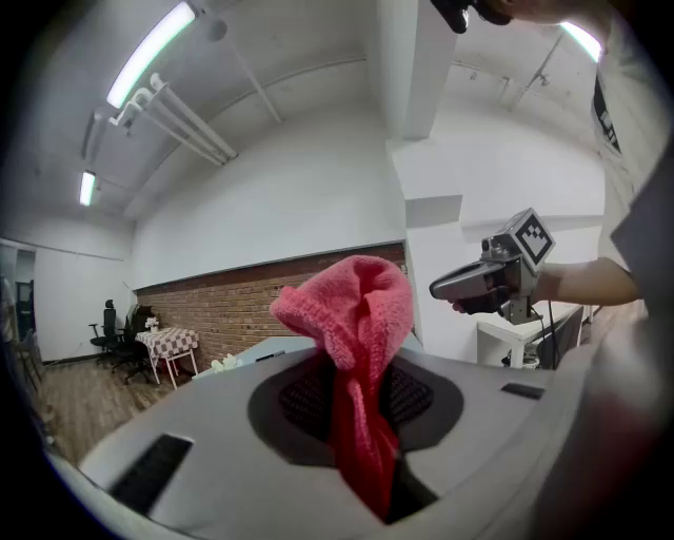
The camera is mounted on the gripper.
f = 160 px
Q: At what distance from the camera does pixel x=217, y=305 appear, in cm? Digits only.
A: 146.0
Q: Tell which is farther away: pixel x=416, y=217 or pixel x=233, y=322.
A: pixel x=233, y=322
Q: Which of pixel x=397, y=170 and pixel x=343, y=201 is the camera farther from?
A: pixel x=343, y=201
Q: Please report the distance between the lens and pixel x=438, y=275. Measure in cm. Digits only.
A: 95.8
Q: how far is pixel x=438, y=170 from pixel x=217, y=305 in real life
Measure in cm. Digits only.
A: 236.5
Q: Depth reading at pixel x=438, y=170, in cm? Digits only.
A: 86.1
